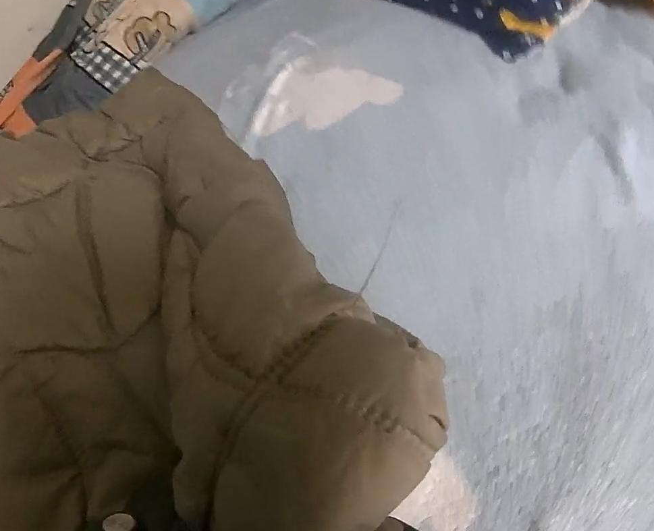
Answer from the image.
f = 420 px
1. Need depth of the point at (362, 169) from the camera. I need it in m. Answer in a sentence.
From the viewpoint of this photo, the point at (362, 169) is 0.257 m away.
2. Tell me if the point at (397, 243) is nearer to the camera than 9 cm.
no
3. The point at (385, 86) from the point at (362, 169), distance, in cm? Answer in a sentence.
The Euclidean distance from the point at (385, 86) to the point at (362, 169) measures 10.3 cm.
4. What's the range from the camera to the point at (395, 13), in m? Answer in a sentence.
The distance from the camera to the point at (395, 13) is 0.410 m.
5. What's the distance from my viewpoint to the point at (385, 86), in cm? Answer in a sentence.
From the lens, the point at (385, 86) is about 31.0 cm away.
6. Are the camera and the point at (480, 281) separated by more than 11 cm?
yes
